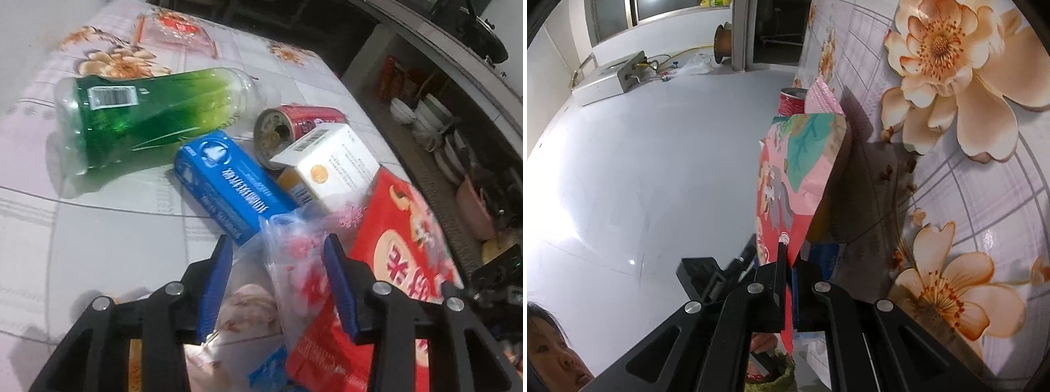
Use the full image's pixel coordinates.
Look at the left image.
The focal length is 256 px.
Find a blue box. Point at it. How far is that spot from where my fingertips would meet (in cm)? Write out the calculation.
Where the fingertips would meet: at (279, 245), depth ≈ 13.1 cm
Blue box: at (228, 185), depth ≈ 17.8 cm
Forward = object depth - fingertip depth = 17.8 - 13.1 = 4.7 cm
Right of the fingertips ≈ -3.6 cm
Down from the fingertips ≈ -3.0 cm
Distance = sqrt(forward^2 + right^2 + down^2) = sqrt(4.7^2 + (-3.6)^2 + (-3.0)^2) = 6.6 cm
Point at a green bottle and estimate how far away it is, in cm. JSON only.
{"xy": [145, 118], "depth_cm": 15.1}
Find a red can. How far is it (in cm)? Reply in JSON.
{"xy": [299, 126], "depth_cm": 22.1}
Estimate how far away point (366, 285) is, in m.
0.082
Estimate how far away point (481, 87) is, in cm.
52.9
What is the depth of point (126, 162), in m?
0.165
